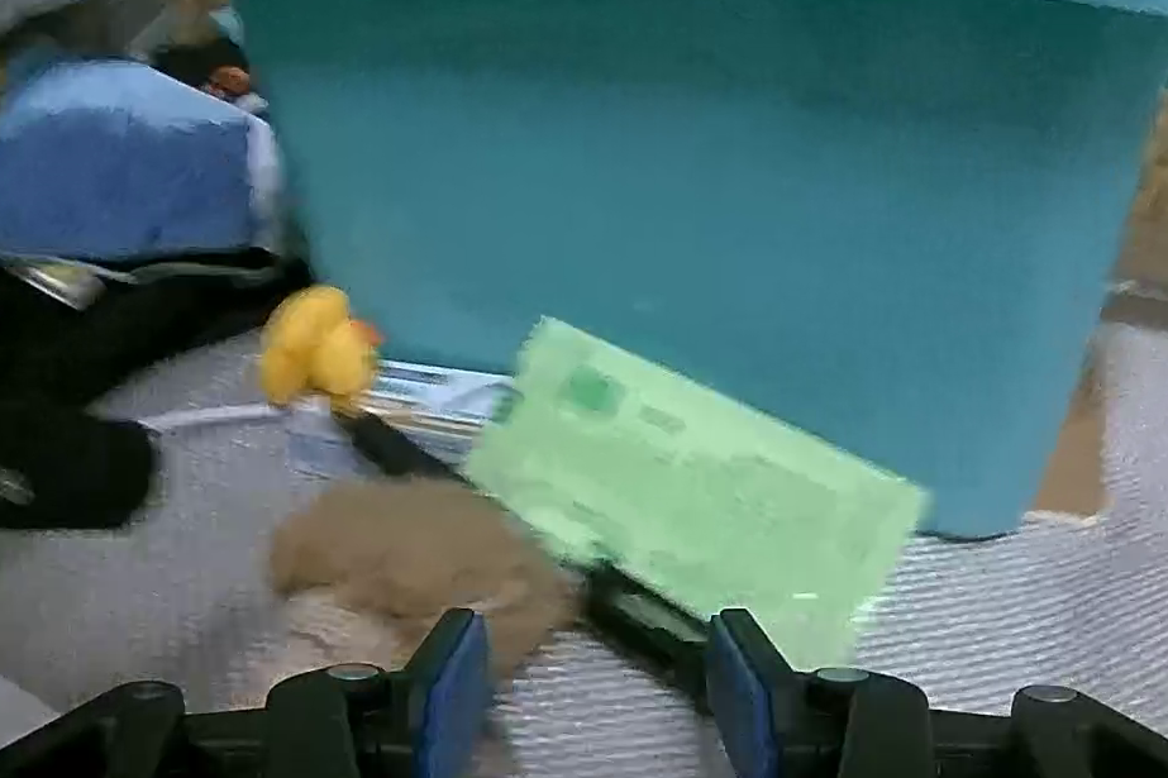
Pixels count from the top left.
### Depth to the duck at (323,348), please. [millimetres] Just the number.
247

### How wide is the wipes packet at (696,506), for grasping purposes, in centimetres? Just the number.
4.7

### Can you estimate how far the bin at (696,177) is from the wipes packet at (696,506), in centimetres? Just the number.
7.2

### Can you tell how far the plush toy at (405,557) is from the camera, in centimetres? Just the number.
18.7

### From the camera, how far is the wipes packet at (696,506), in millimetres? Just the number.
208

